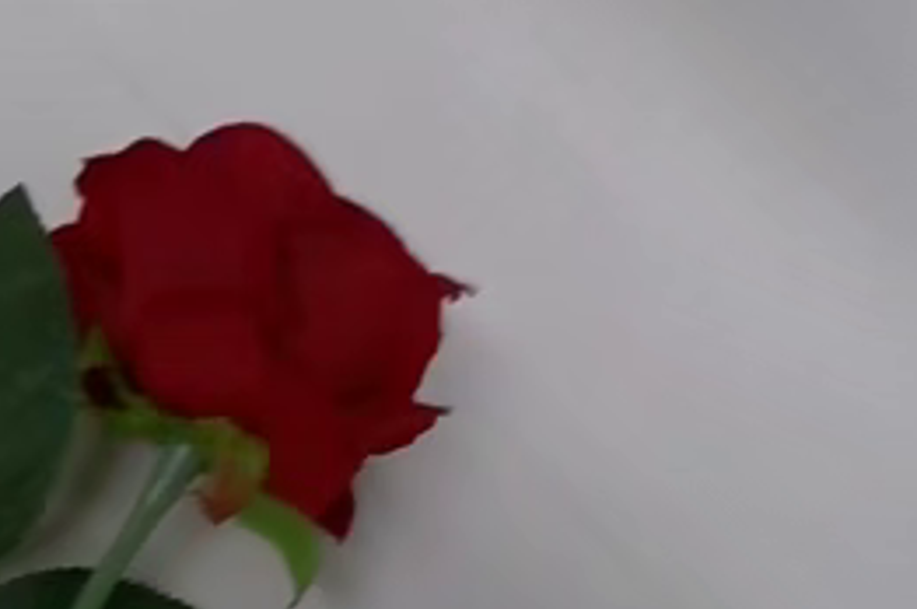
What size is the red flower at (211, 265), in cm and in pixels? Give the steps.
Actual span ≈ 8.7 cm
Endpoints: (88, 162), (416, 435)
Apparent span = √((416 − 88)² + (435 − 162)²) = 427 px
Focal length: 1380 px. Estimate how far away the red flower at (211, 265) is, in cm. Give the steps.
Depth = focal length × actual span ÷ apparent span = 1380 × 8.7 ÷ 427 = 28.1 cm
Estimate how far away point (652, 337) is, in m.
0.361
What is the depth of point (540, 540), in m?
0.324
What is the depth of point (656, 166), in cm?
38.9
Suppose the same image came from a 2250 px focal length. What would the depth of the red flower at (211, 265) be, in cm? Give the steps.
Depth = focal length × actual span ÷ apparent span = 2250 × 8.7 ÷ 427 = 45.8 cm
